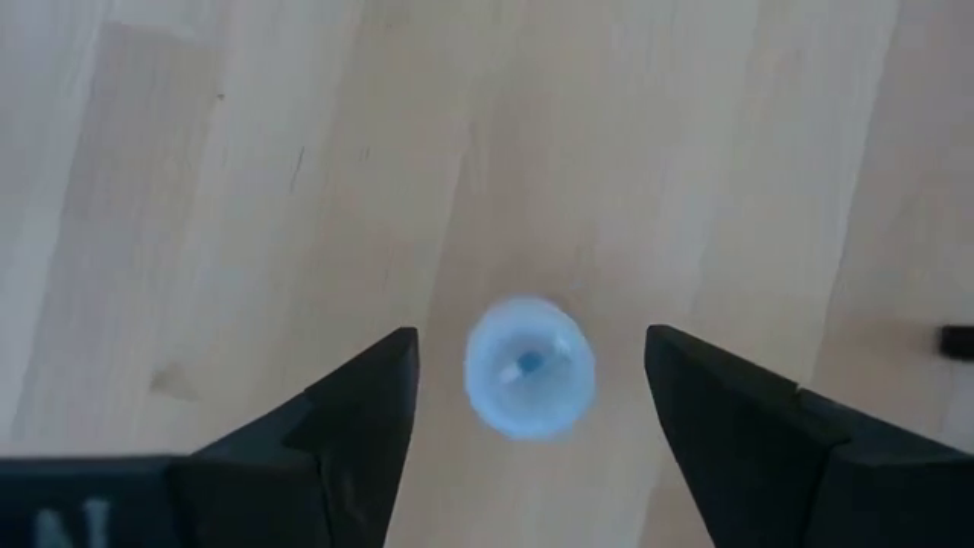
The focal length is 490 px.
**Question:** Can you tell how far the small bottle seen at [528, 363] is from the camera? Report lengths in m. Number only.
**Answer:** 0.121

